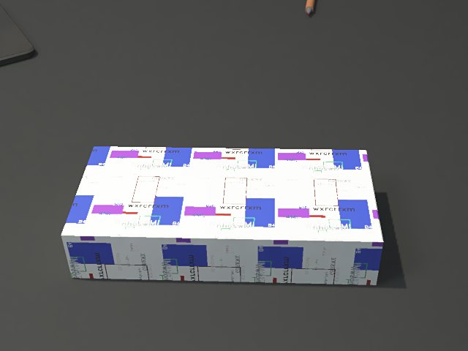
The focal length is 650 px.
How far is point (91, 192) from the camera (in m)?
0.394
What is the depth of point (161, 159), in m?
0.418
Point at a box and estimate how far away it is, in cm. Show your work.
Position in the image: (225, 216)
Edges: (70, 210), (378, 217)
Apparent size = √((378 − 70)² + (217 − 210)²) = 308 px
Physical size ≈ 17.7 cm
Distance from the camera = focal length × physical size ÷ apparent size = 650 × 17.7 ÷ 308 = 37.4 cm
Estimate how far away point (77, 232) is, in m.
0.366
